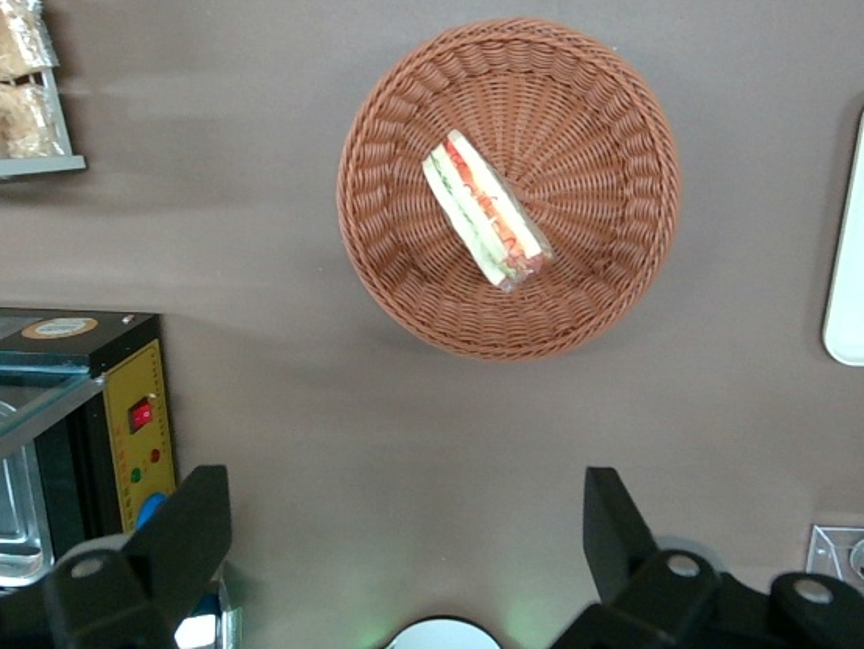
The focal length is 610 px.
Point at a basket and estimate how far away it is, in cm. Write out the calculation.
Pixel: (609, 134)
Edge pixels: (337, 189), (679, 189)
Span in the image = 679 - 337 = 342 px
True span ≈ 29.1 cm
Depth = focal length × true span / span in the image = 610 × 29.1 / 342 = 51.9 cm
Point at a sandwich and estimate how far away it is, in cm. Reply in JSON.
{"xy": [487, 209], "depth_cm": 48.1}
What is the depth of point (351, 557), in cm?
68.6
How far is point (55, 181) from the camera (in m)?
0.593
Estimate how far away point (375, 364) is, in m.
0.625
